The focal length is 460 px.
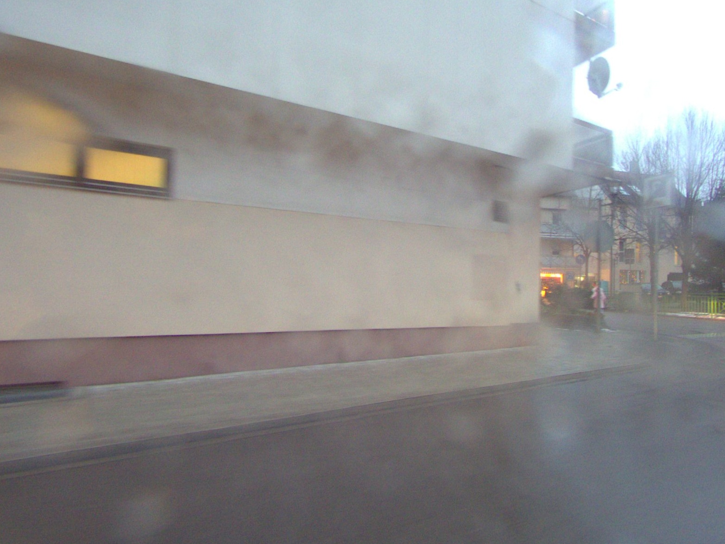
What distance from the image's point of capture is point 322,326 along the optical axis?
298 inches

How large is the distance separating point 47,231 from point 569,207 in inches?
1752

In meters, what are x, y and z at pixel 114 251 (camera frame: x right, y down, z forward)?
(-3.24, -0.26, 6.19)

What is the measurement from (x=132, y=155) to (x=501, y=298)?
280 inches

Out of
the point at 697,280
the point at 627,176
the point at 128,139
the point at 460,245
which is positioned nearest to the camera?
the point at 128,139

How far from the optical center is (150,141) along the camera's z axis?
6437mm

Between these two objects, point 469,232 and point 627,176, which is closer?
point 469,232

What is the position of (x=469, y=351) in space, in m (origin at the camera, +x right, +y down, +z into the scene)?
(2.09, 1.49, 8.78)

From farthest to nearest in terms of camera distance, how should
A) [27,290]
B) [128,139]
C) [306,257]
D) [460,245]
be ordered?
[460,245]
[306,257]
[128,139]
[27,290]

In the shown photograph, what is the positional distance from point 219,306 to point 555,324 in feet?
34.1

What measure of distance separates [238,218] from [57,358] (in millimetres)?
2840

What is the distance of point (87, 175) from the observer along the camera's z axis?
615cm

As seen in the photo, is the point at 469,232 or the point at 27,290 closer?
the point at 27,290

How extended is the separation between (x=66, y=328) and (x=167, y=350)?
47.0 inches

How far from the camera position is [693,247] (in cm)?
2916

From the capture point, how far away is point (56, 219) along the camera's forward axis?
593 cm

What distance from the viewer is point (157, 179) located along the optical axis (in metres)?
6.54

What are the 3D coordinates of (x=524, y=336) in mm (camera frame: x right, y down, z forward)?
(3566, 1356, 9850)

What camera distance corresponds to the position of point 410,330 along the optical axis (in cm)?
843

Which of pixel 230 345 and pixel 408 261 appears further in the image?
pixel 408 261

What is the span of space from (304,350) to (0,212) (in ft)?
13.9

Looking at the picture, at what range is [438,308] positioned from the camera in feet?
28.6

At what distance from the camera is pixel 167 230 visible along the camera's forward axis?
6.49 m
